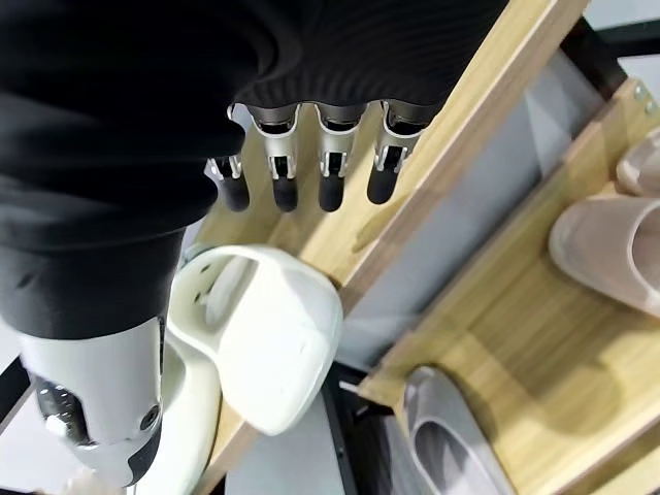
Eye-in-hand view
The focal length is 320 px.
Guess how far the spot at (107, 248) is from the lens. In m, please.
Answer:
0.058m
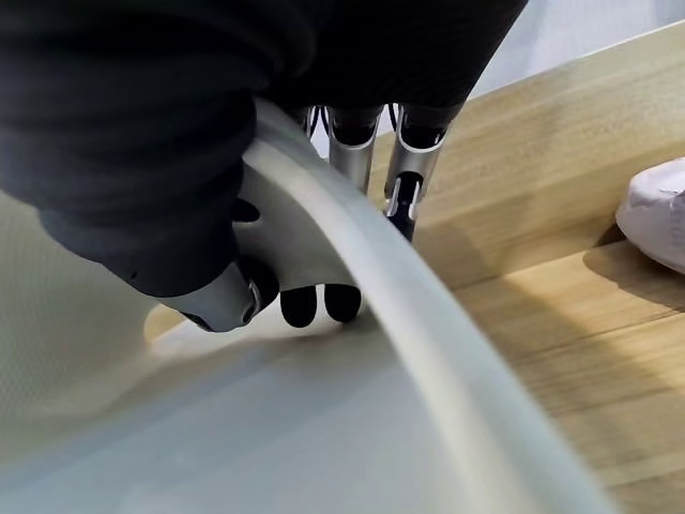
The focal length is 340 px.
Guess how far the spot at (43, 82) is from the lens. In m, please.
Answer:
0.043m
